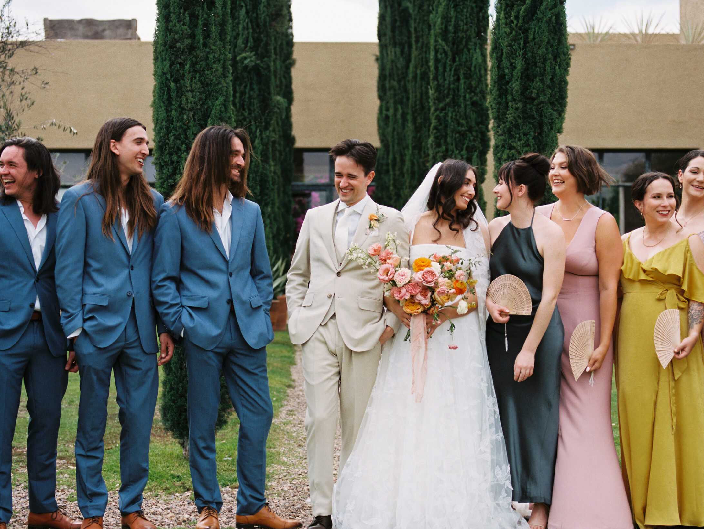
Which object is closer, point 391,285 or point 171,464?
point 391,285

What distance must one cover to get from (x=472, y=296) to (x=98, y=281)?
2.06 metres

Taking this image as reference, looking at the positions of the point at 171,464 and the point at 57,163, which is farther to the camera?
the point at 57,163

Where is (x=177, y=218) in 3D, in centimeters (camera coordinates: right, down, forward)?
(-98, -26, 407)

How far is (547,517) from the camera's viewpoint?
4.14 m

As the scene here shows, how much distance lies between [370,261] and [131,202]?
1371 millimetres

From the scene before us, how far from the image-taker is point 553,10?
7.15 metres

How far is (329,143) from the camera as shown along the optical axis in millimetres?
15340

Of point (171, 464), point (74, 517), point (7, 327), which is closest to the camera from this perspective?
point (7, 327)

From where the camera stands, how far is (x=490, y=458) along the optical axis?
3.97 meters

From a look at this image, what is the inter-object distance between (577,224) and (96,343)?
111 inches

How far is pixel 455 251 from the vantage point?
4057 millimetres

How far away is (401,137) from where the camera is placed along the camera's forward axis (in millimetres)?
14444

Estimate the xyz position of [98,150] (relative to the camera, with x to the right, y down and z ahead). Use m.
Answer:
(-1.41, -0.63, 4.03)

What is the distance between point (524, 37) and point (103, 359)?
5363 millimetres

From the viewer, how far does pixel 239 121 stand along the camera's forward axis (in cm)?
948

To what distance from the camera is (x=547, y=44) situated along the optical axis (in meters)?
7.21

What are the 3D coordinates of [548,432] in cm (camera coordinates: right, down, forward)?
(114, 97, 414)

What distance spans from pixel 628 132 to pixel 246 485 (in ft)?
41.4

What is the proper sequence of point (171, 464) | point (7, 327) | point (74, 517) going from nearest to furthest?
point (7, 327) → point (74, 517) → point (171, 464)

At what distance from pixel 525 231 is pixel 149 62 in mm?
11836

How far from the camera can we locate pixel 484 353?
416cm

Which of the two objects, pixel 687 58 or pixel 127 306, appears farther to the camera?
pixel 687 58
